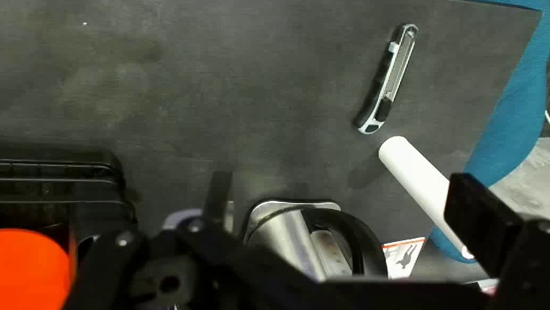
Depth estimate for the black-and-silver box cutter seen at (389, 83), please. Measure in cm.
54.4 cm
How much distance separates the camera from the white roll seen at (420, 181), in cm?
56.4 cm
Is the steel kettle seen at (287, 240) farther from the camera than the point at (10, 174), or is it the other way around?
the steel kettle seen at (287, 240)
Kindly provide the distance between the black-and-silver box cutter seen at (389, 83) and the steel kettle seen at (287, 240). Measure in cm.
27.1 cm
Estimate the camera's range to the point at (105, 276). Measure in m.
0.091 m
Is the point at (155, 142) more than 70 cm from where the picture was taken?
no
